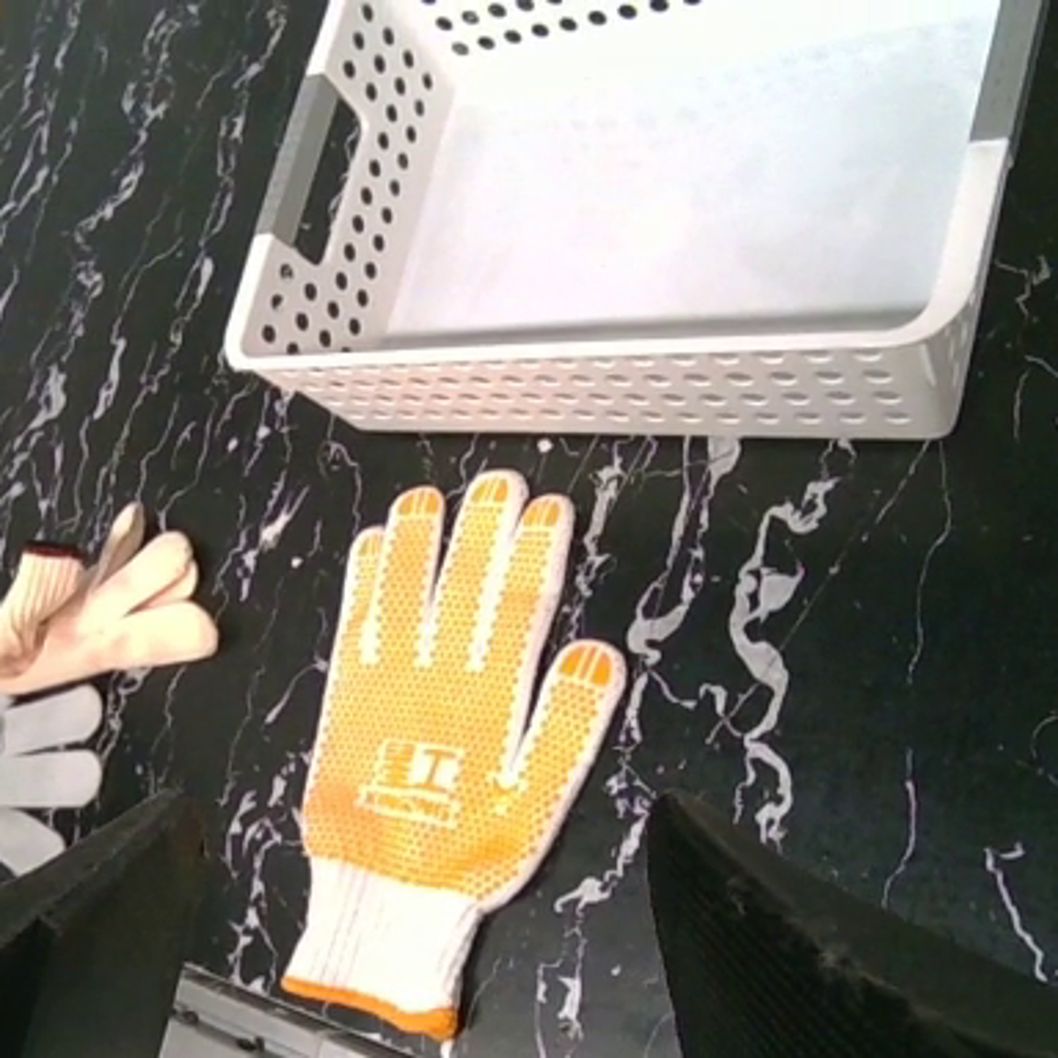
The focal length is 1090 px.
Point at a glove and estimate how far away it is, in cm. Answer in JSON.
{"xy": [436, 792], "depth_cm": 43.7}
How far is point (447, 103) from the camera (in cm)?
53.4
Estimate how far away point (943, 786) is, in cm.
34.6
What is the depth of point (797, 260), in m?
0.42
